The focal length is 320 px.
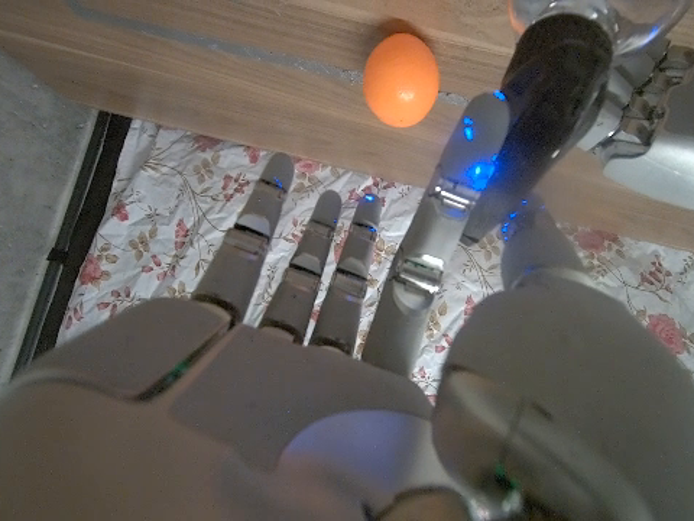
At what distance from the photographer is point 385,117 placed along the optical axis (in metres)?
0.323

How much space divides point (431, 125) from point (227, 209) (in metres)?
0.404

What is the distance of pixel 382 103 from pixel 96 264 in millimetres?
620

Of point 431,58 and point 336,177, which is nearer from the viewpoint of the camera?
point 431,58

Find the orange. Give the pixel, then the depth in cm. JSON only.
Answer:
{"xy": [402, 78], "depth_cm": 29.2}

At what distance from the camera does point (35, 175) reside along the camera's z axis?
625mm

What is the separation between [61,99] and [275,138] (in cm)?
41.6

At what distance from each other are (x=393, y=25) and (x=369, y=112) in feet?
0.447

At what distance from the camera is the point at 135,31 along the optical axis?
413 mm

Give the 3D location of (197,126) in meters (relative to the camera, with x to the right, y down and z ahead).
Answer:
(-0.269, -0.224, 0.614)

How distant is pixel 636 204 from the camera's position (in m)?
0.488

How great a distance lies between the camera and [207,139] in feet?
2.174

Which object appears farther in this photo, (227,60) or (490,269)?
(490,269)

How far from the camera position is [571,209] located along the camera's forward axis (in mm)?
551

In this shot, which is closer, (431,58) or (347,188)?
(431,58)

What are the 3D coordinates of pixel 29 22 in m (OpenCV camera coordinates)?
(-0.403, -0.280, 0.450)

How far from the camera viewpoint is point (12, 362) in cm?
63.7

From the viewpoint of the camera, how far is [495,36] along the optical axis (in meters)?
0.291
